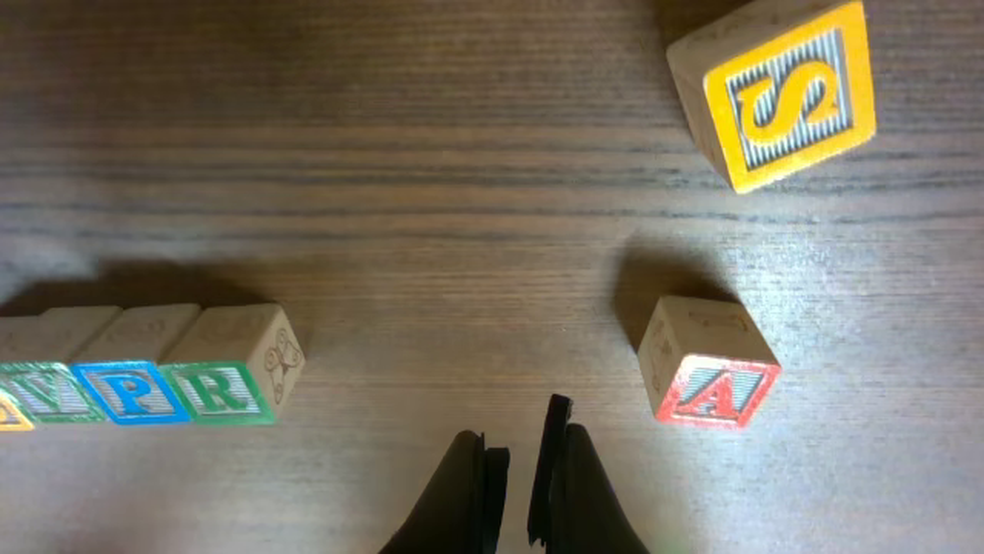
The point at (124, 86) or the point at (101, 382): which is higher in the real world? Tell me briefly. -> It's the point at (101, 382).
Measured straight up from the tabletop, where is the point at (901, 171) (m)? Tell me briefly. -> It's 0.000 meters up.
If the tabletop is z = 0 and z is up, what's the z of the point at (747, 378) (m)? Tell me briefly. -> It's 0.031 meters up.
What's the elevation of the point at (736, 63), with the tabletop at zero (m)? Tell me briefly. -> Its height is 0.030 meters.
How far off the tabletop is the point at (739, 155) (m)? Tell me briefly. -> Its height is 0.031 meters.
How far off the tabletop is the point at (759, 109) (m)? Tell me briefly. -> Its height is 0.031 meters.
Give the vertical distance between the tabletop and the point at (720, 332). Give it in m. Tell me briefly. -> It's 0.018 meters up.
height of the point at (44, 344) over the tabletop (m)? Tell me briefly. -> Its height is 0.019 meters.
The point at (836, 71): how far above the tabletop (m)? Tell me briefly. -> It's 0.031 meters up.
